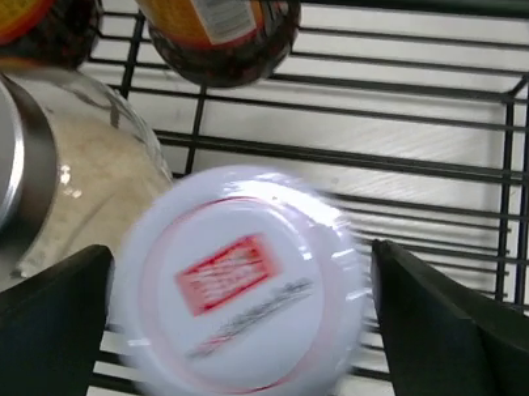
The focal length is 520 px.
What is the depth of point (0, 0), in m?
0.187
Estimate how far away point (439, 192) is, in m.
0.352
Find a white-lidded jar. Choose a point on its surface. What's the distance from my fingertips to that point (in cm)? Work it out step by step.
Where the fingertips would meet: pixel (241, 253), depth ≈ 14.9 cm
White-lidded jar: pixel (240, 290), depth ≈ 12.1 cm
Ahead = object depth − fingertip depth = 12.1 − 14.9 = -2.8 cm
Right of the fingertips ≈ 0.1 cm
Down from the fingertips ≈ 0.5 cm
Distance = √(ahead² + right² + down²) = √((-2.8)² + 0.1² + 0.5²) = 2.8 cm
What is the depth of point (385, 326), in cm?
13.2
